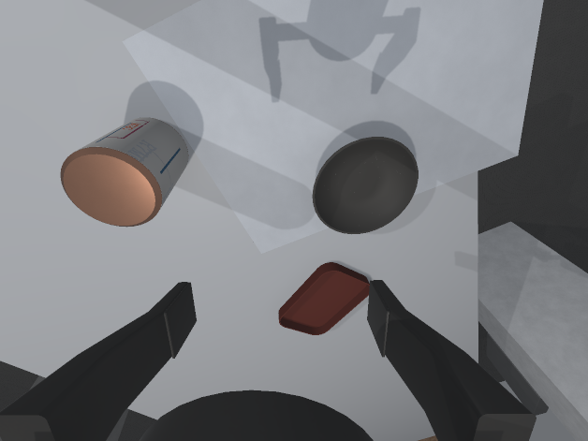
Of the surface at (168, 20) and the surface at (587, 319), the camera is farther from the surface at (587, 319).
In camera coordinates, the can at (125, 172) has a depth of 7.8 inches.
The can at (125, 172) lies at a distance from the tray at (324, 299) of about 15.7 inches.
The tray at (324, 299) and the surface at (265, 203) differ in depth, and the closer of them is the surface at (265, 203).
